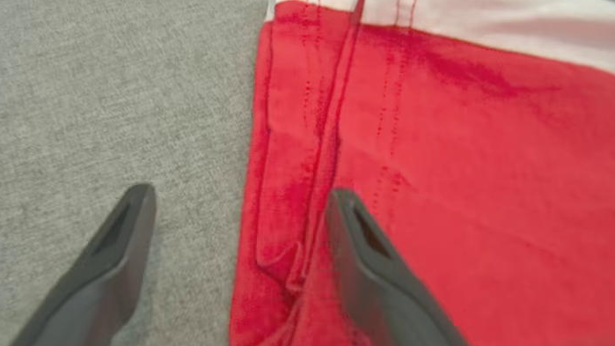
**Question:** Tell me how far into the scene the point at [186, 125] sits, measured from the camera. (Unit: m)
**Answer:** Estimated at 0.126 m.

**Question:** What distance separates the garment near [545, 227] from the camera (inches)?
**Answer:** It's 5.0 in away.

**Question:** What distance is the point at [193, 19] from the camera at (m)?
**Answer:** The camera is 0.154 m from the point at [193, 19].

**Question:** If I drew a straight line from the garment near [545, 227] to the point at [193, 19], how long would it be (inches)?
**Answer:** My estimate is 5.1 in.

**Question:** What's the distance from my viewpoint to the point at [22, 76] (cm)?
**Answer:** 12.5 cm or so.

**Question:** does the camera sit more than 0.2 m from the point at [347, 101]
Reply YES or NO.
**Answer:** NO

